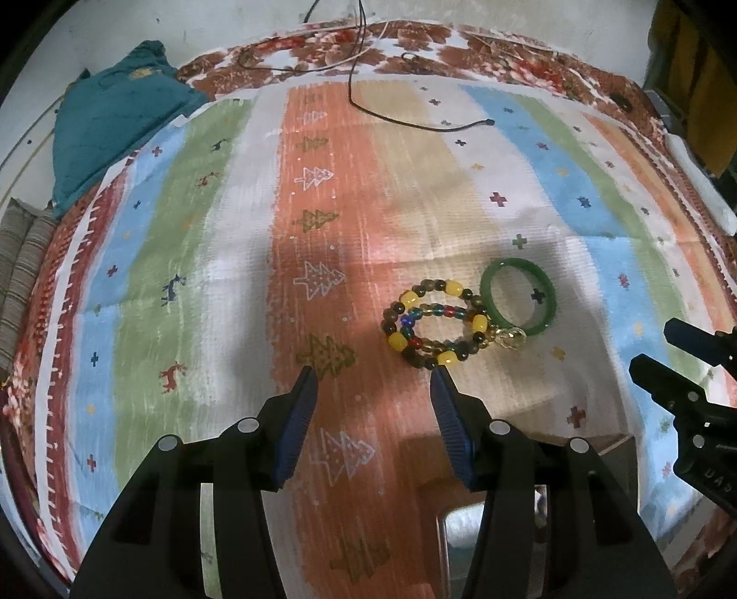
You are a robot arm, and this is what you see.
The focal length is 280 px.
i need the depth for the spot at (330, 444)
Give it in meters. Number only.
0.169
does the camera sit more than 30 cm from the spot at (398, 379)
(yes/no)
No.
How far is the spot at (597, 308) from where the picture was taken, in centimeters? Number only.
21.7
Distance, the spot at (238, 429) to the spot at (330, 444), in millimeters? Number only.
114
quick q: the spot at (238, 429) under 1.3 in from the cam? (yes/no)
No.
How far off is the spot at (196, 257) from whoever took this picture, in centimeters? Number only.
23.1
